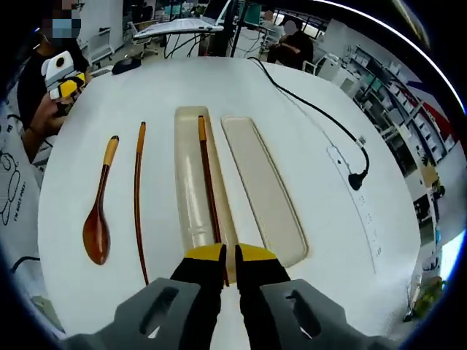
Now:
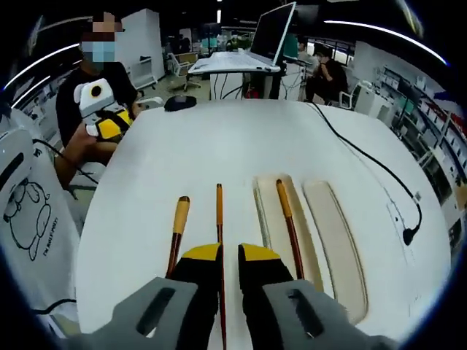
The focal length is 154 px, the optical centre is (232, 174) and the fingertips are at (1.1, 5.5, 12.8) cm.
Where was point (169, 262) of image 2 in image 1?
[98, 190]
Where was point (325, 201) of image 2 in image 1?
[246, 134]
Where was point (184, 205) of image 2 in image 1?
[114, 142]
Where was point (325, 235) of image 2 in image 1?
[243, 163]
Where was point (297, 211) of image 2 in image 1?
[211, 138]
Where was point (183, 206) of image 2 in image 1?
[113, 143]
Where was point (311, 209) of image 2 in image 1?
[228, 139]
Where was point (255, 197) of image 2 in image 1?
[174, 129]
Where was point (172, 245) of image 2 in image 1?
[102, 174]
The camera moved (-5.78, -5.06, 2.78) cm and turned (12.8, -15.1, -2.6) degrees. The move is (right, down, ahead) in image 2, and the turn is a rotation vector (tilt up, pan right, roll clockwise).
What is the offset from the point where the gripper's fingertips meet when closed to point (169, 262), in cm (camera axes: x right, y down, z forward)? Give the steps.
In image 1: (98, 190)
Lens distortion: too large to triangulate
Depth ≈ 14.1 cm
Right of the camera ≈ -6.9 cm
Down from the camera ≈ 9.8 cm
Offset = (right, down, depth) - fingertips = (-6.9, 9.8, 14.1) - (1.1, 5.5, 12.8) = (-8.0, 4.3, 1.3) cm
Between the fingers? no
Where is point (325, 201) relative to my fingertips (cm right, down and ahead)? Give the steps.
In image 1: (246, 134)
Lens distortion: too large to triangulate
Depth ≈ 20.3 cm
Right of the camera ≈ 14.4 cm
Down from the camera ≈ 4.2 cm
Offset = (right, down, depth) - fingertips = (14.4, 4.2, 20.3) - (1.1, 5.5, 12.8) = (13.3, -1.3, 7.5) cm
Between the fingers? no
